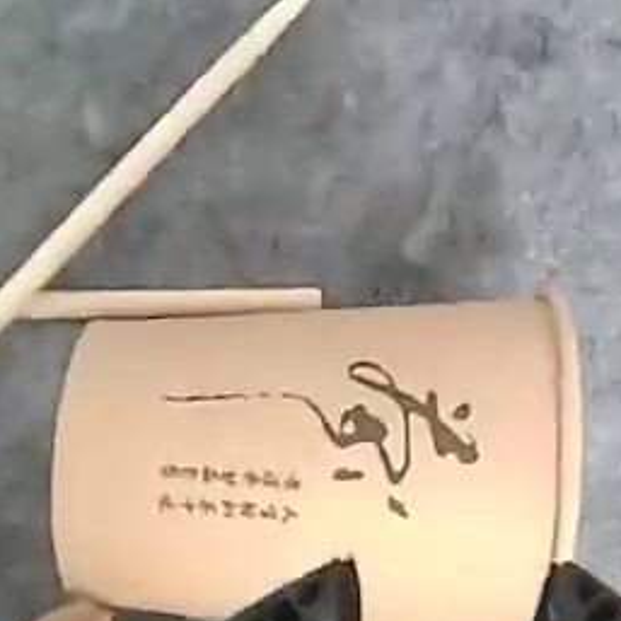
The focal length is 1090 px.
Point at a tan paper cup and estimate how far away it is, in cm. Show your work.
Position in the image: (233, 453)
Endpoints: (54, 454), (577, 480)
Apparent size = √((577 - 54)² + (480 - 454)²) = 524 px
Actual size ≈ 9.0 cm
Depth = focal length · actual size / apparent size = 1090 · 9.0 / 524 = 18.7 cm
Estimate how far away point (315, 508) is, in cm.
17.9
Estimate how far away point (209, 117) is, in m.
0.235
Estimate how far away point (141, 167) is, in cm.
22.5
